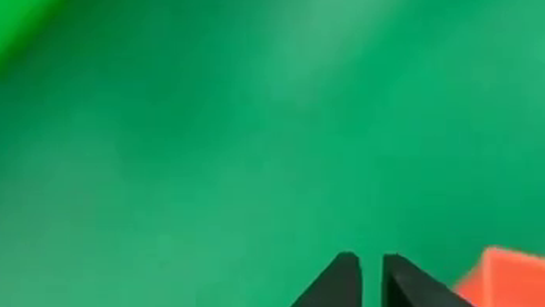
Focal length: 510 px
From the viewpoint of this photo, the spot at x=151, y=82 is 32.7 centimeters away.
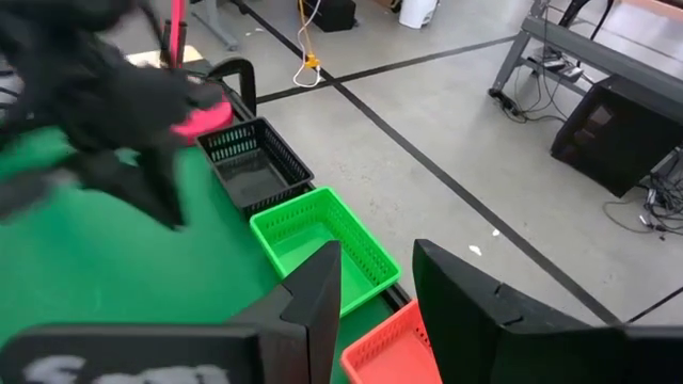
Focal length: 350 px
From the viewpoint of this photo, the spot at x=349, y=83 is 236.2 centimeters away.
